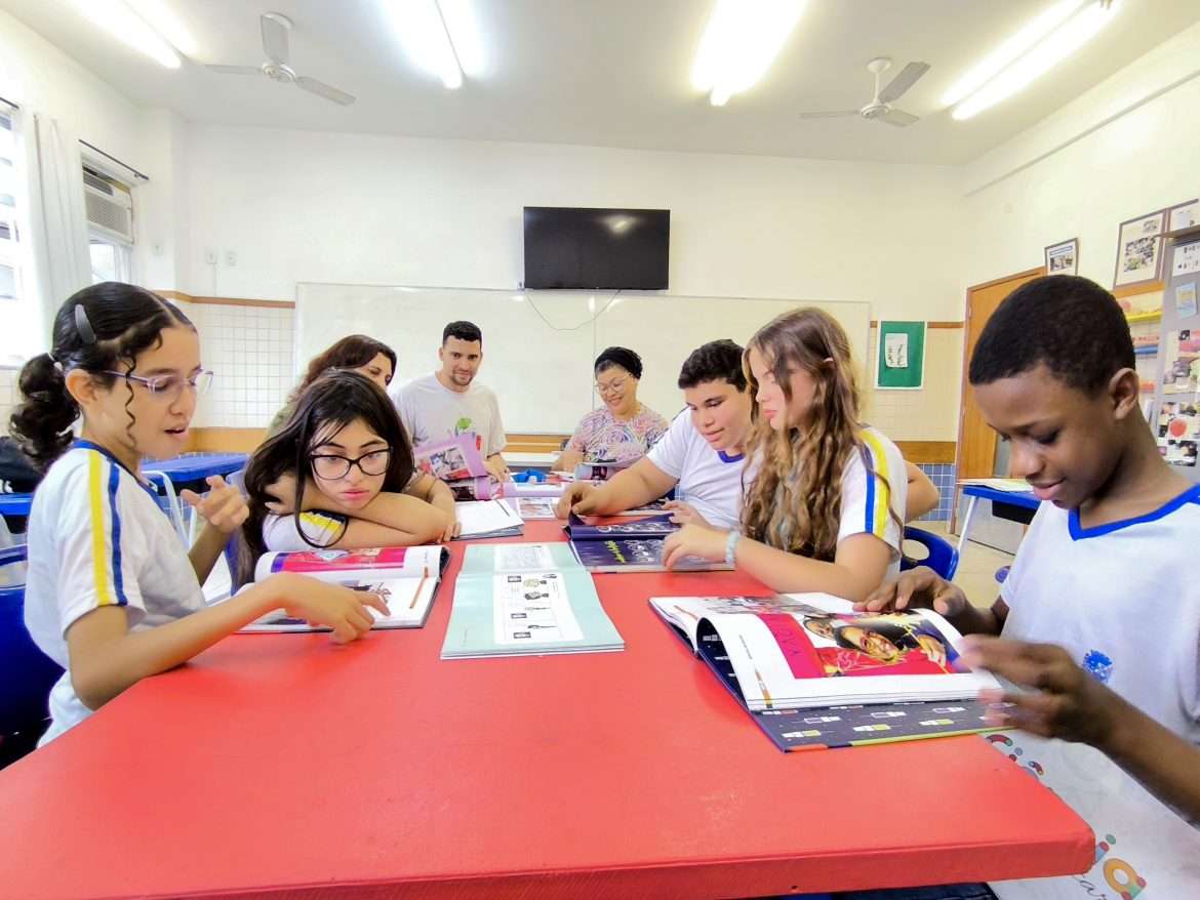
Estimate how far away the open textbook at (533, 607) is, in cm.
90.6
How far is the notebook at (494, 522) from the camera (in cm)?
161.9
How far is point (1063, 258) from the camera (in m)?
3.928
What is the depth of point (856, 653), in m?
0.665
